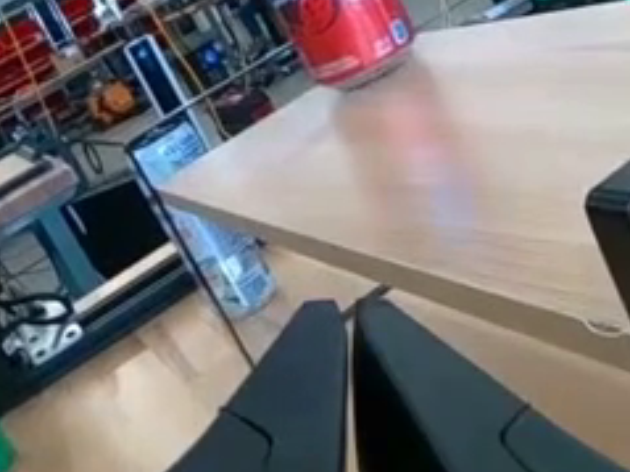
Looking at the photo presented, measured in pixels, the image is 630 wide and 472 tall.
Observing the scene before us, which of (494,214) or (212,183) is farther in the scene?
(212,183)

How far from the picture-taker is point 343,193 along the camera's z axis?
32.6 centimetres

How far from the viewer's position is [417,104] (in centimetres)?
39.1

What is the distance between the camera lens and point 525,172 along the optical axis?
0.263 m

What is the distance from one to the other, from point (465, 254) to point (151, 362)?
48.1cm

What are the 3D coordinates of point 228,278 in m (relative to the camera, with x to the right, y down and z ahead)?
(-0.068, 0.032, 0.662)

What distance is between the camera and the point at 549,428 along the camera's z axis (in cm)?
7.4

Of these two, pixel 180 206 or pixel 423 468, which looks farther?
pixel 180 206

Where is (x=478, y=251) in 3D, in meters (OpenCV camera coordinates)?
(0.043, 0.004, 0.234)

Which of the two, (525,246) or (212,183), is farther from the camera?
(212,183)

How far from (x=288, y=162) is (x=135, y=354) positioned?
0.361 metres

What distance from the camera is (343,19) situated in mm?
468

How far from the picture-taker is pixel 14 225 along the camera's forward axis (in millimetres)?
1960

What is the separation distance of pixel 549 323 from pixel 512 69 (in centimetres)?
19.9

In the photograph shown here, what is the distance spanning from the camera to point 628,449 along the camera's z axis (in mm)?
354

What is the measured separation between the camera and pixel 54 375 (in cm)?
74.4

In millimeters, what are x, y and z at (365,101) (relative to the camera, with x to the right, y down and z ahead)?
(25, -70, 444)

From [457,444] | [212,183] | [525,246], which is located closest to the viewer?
[457,444]

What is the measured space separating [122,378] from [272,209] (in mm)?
372

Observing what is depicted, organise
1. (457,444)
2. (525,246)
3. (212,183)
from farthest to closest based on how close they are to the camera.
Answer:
(212,183) → (525,246) → (457,444)

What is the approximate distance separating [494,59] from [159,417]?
13.14 inches

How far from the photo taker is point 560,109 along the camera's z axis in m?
0.297

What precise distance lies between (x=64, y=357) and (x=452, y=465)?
2.366ft
